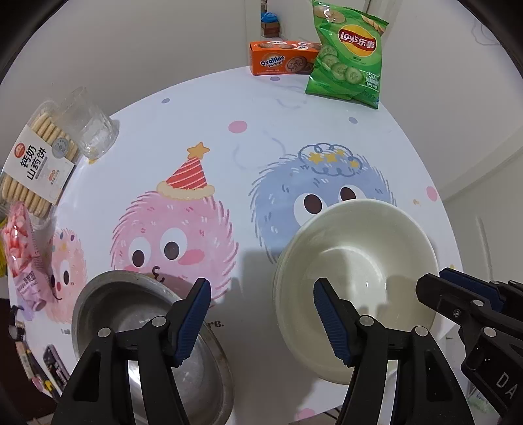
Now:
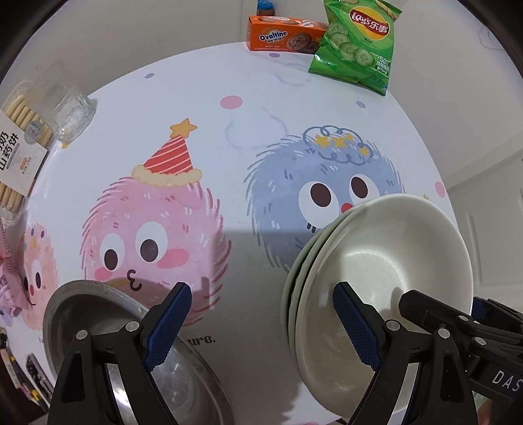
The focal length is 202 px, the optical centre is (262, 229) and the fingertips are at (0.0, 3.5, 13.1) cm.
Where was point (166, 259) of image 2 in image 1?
[186, 257]
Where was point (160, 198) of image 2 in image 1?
[181, 209]
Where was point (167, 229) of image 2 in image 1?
[187, 233]
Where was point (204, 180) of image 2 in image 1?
[216, 194]
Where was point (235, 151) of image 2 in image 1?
[241, 170]
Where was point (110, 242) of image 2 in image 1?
[138, 244]
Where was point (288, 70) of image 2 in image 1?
[286, 93]
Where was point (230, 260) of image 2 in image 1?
[237, 258]
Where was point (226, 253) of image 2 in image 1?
[234, 252]
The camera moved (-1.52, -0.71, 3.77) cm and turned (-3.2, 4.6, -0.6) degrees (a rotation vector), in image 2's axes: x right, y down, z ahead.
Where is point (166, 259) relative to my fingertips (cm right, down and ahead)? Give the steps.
Same point in image 1: (186, 257)
Lens distortion: small
With the camera's turn undone = (186, 257) rotated by (3.2, -4.6, 0.6) degrees = (167, 245)
Disparity in y = 245 − 259 = -14 px
Pixels from centre = 245 − 229 = 16 px
Depth = (focal length × move down − pixels from centre × move ahead) / disparity = (202 × (-0.71) − 16 × 3.77) / (-14) = (-143.42 − 60.32) / (-14) = -203.74 / (-14) = 14.6 cm
Right of the camera ≈ -7.7 cm
Down from the camera ≈ 2.3 cm
From the fingertips = (right, down, depth) − fingertips = (-7.7, 2.3, 14.6) − (0.0, 3.5, 13.1) = (-7.7, -1.2, 1.5) cm
Between the fingers? no
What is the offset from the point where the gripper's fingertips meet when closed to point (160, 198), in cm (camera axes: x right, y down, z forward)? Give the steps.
Same point in image 1: (181, 209)
Lens distortion: too large to triangulate
Depth ≈ 16.1 cm
Right of the camera ≈ -9.0 cm
Down from the camera ≈ -2.8 cm
From the fingertips = (right, down, depth) − fingertips = (-9.0, -2.8, 16.1) − (0.0, 3.5, 13.1) = (-9.0, -6.3, 3.0) cm
Between the fingers? no
